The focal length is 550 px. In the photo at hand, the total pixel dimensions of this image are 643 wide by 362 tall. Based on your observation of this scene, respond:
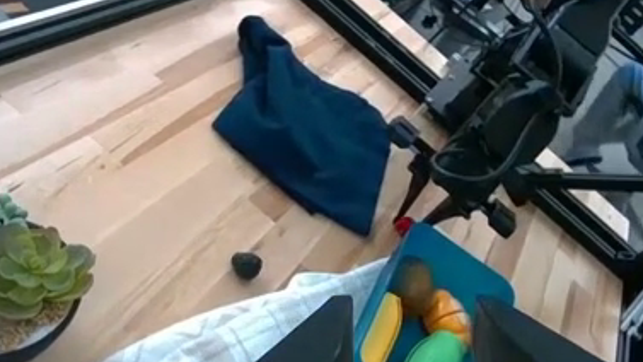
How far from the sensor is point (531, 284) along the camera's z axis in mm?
715

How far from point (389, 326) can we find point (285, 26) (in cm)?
49.4

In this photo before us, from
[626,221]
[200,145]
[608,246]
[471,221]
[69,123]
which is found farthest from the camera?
[626,221]

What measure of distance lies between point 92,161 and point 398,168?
0.38 meters

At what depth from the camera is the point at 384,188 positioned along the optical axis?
68.9 cm

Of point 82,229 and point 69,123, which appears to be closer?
point 82,229

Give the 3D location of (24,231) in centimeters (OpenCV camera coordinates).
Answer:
(-18.5, 3.2, 36.0)

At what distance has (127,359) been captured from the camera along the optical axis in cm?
40.1

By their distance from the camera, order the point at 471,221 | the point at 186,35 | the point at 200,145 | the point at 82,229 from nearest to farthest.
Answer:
the point at 82,229 → the point at 200,145 → the point at 186,35 → the point at 471,221

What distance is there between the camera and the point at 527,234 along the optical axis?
0.79 metres

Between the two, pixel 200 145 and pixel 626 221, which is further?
pixel 626 221

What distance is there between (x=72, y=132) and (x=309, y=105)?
0.28 meters

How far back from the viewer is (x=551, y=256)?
78.1cm

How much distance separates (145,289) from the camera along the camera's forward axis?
457 millimetres

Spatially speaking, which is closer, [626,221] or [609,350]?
[609,350]

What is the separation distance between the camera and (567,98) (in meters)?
0.55

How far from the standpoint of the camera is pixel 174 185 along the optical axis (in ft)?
1.77

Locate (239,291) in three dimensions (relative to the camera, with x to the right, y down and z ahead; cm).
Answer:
(-7.3, 9.9, 49.8)

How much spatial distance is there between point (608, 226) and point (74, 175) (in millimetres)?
788

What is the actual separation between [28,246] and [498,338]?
34.0 cm

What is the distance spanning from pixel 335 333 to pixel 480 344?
0.098 feet

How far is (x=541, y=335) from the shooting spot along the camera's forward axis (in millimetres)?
82

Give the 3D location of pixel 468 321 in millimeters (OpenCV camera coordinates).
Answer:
(145, 138, 525)
